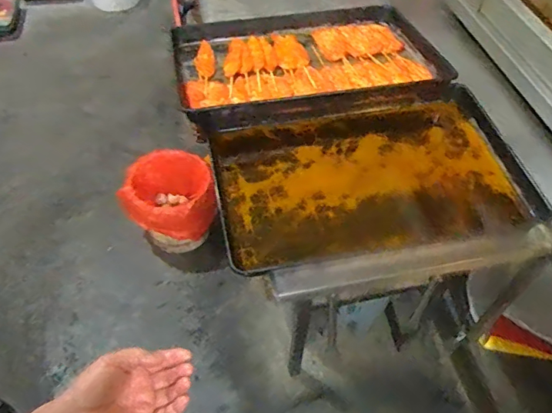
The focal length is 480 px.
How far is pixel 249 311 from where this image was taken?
62.03 inches

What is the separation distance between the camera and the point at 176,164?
1610 millimetres

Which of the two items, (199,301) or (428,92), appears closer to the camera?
(428,92)

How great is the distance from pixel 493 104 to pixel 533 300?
1.895ft

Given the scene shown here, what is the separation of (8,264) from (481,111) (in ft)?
5.12

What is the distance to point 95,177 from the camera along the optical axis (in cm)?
196.2

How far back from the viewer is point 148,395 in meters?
0.51

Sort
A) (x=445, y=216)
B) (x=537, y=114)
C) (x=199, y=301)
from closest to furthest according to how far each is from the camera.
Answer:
(x=445, y=216) < (x=537, y=114) < (x=199, y=301)

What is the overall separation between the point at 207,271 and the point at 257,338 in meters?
0.31

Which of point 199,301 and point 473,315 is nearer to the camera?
point 473,315

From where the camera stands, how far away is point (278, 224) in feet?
2.93

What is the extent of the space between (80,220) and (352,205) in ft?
4.04

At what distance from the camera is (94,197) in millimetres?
1866

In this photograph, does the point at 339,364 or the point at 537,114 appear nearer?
the point at 537,114

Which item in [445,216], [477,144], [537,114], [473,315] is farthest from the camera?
[473,315]

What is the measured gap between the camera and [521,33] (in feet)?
3.95

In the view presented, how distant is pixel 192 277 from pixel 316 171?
83.5cm

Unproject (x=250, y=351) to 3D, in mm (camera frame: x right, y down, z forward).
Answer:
(-78, 446, 1480)

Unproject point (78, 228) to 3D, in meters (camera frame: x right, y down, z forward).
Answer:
(-0.729, 0.080, 1.782)

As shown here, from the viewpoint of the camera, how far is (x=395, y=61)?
114.0cm

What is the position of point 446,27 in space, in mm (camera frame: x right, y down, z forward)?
(480, -506, 1372)

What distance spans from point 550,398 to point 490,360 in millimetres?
164

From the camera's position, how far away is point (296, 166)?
100.3cm
